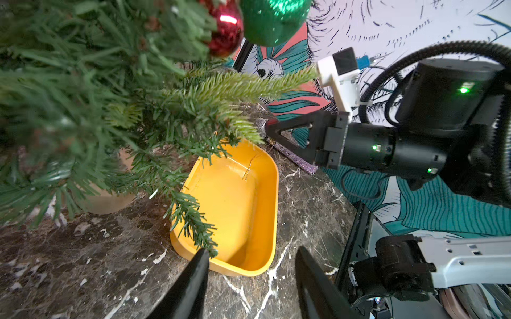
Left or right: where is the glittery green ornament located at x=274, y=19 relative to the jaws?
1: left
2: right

2

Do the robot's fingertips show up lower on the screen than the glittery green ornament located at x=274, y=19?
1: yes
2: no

1

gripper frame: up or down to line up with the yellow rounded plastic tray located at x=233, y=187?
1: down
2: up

1

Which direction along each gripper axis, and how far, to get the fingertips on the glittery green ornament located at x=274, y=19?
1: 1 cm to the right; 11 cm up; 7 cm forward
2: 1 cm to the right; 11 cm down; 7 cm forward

1

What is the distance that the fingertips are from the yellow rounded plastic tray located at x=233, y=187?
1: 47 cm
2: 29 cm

2

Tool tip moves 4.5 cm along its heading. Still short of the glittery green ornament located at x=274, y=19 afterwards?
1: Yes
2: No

1

